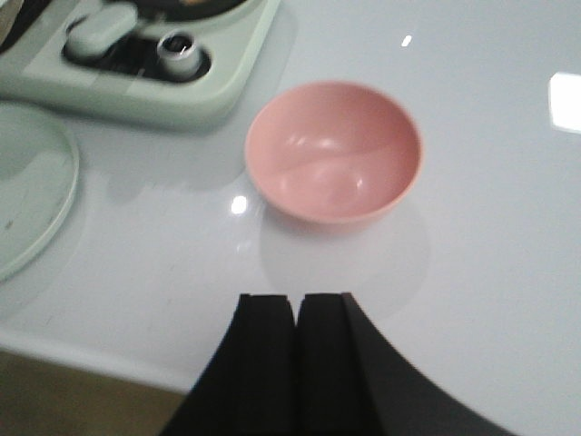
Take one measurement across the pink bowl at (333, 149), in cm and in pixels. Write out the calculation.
Actual size: about 13.8 cm
Edge pixels: (245, 153), (421, 153)
Size in the image = 421 - 245 = 176 px
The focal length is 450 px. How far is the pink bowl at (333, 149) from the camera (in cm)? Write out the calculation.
Depth = focal length * actual size / size in the image = 450 * 13.8 / 176 = 35.3 cm
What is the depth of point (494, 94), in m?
0.450
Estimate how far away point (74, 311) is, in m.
0.335
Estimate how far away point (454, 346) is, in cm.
31.7
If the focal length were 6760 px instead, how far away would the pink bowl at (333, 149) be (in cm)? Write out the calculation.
Depth = focal length * actual size / size in the image = 6760 * 13.8 / 176 = 530.0 cm
